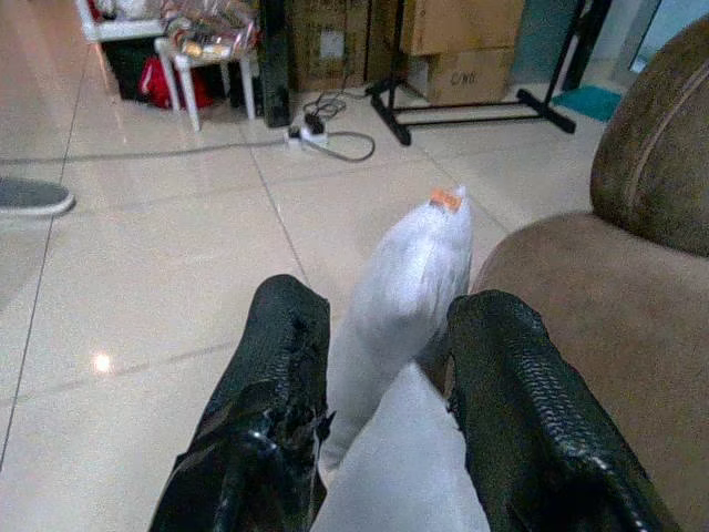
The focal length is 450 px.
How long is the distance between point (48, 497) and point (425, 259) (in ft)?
2.138

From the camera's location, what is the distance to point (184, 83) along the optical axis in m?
1.422

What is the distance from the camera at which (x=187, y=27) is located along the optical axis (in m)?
1.340

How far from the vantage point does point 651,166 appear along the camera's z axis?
0.501 metres

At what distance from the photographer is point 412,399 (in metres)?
0.387

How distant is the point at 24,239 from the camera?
1.086 m

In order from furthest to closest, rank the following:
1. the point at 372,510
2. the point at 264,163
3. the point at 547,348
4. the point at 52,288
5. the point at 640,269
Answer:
the point at 264,163 → the point at 52,288 → the point at 640,269 → the point at 372,510 → the point at 547,348

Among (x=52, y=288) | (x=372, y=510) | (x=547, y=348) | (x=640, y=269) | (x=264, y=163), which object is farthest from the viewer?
(x=264, y=163)

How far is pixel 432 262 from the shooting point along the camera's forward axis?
19.62 inches

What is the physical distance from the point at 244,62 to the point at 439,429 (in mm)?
1411

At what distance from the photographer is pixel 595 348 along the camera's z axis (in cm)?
38.5

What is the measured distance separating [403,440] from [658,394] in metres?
0.199

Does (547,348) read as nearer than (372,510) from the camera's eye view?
Yes

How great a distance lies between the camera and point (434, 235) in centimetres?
53.4

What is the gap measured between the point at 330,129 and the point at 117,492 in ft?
4.086

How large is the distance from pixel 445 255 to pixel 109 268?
32.73 inches

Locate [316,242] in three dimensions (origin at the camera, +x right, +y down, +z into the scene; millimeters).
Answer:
(-100, -49, 1107)

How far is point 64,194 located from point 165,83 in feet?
2.015

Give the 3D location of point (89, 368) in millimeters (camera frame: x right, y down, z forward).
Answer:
(-496, 196, 829)

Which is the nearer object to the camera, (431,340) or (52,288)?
(431,340)

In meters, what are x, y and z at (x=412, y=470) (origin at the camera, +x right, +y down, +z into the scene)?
(0.041, 0.153, 0.332)

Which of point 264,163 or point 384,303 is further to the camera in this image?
point 264,163

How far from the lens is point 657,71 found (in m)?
0.490
